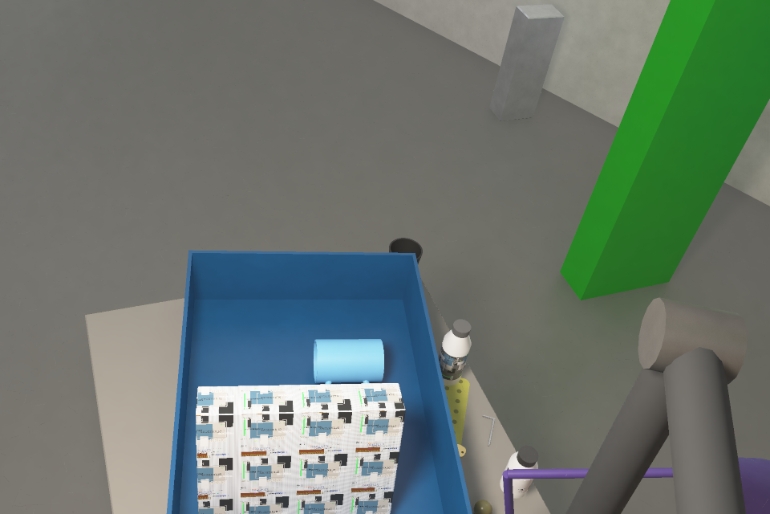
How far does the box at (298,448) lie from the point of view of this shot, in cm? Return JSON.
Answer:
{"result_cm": 104}
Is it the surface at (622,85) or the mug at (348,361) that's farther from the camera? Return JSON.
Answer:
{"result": "surface at (622,85)"}
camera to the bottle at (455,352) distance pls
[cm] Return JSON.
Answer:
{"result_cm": 128}
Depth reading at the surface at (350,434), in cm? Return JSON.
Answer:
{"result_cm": 104}
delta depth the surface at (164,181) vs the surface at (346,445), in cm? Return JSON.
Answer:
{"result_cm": 175}
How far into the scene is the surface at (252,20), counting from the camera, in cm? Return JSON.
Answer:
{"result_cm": 376}
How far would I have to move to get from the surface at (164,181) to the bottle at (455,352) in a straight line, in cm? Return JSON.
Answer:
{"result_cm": 183}
